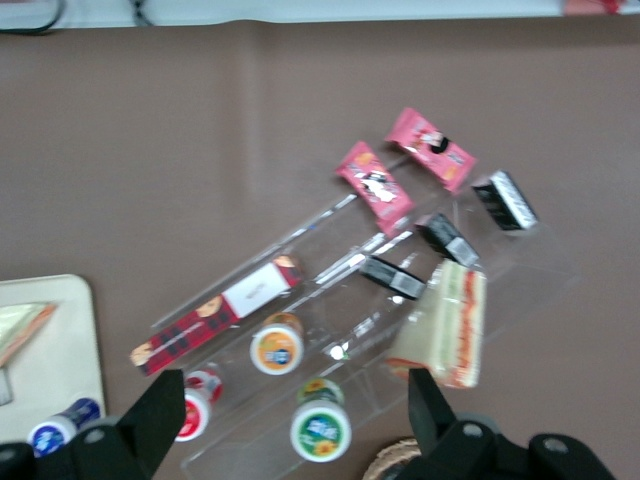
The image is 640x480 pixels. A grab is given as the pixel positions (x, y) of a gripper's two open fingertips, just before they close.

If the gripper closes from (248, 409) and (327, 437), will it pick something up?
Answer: No

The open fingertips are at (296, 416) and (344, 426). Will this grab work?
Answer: No

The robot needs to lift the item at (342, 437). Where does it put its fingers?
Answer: [[282, 421], [359, 420]]

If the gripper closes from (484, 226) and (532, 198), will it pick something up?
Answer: Yes

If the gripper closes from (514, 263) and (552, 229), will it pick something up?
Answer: No

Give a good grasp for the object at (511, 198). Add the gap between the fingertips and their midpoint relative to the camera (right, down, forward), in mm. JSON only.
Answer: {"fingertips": [[490, 237], [527, 186]], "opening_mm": 81, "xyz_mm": [235, -37, 490]}

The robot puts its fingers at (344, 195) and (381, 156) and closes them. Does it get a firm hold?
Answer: Yes

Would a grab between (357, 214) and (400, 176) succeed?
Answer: Yes

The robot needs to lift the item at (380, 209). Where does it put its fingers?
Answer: [[354, 205], [392, 173]]

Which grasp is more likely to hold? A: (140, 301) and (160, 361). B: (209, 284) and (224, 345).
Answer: B

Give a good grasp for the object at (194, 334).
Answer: [[209, 291], [234, 331]]

